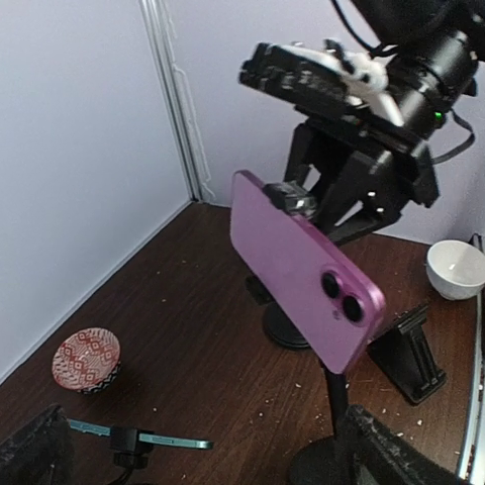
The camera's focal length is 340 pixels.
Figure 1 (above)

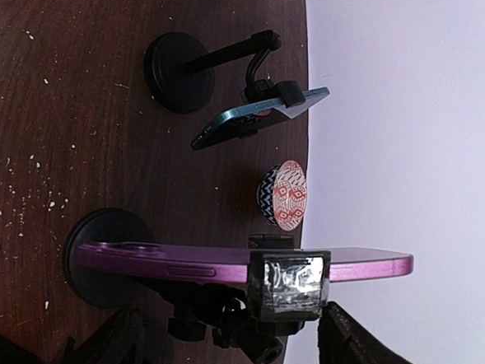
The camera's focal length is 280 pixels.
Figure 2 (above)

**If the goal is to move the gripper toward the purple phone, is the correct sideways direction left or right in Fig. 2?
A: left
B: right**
A: left

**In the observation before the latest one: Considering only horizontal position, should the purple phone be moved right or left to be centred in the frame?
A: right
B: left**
B: left

